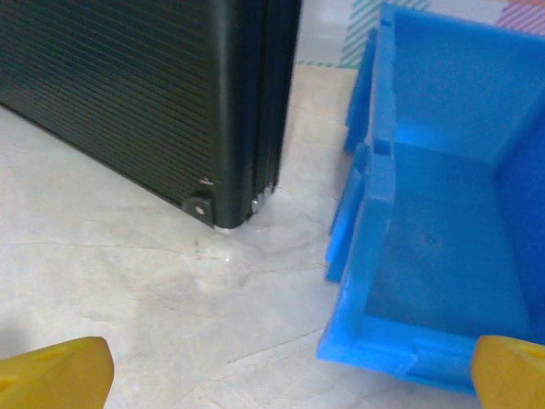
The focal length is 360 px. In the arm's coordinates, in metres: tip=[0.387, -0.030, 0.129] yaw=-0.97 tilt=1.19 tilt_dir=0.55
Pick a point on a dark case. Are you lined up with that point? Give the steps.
Dark case: at (168, 89)
Going straight down, the gripper lands: below the picture
Error right in the picture ≈ -0.058 m
Error up in the picture ≈ 0.124 m
Picture right, in the arm's axes = (cos(yaw), sin(yaw)) = (cos(-0.97), sin(-0.97)) = (0.565, -0.825)
Picture up, in the arm's axes = (-sin(yaw), cos(yaw)) = (0.825, 0.565)
Move = error right × picture right + error up × picture up = -0.058 × (0.565, -0.825) + 0.124 × (0.825, 0.565) = (0.070, 0.118) m
Target = tip + move = (0.387, -0.030) + (0.070, 0.118) = (0.457, 0.088) m
Length of the move = √(0.070² + 0.118²) = 0.137 m
Lined up (within 0.02 m)? 0.137 ≥ 0.02, so no
